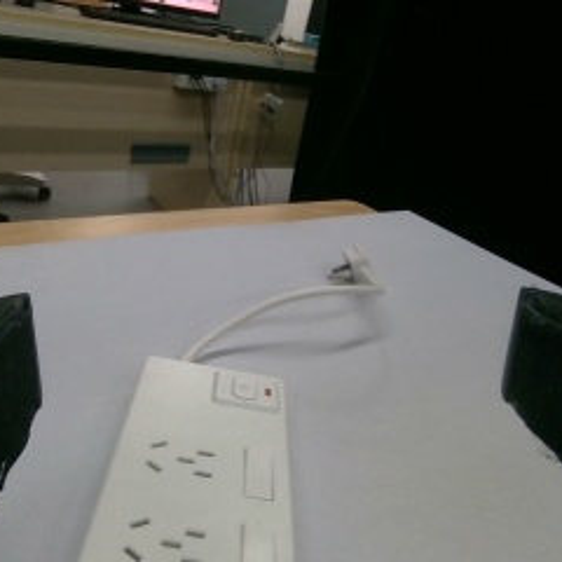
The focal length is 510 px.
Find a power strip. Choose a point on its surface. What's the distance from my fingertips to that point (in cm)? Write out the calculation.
Where the fingertips would meet: at (261, 314), depth ≈ 11.4 cm
Power strip: at (195, 492), depth ≈ 22.9 cm
Ahead = object depth - fingertip depth = 22.9 - 11.4 = 11.5 cm
Right of the fingertips ≈ -2.0 cm
Down from the fingertips ≈ 8.8 cm
Total distance = sqrt(ahead^2 + right^2 + down^2) = sqrt(11.5^2 + (-2.0)^2 + 8.8^2) = 14.6 cm
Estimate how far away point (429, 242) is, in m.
0.634
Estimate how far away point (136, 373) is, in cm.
33.2
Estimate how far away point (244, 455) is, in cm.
25.4
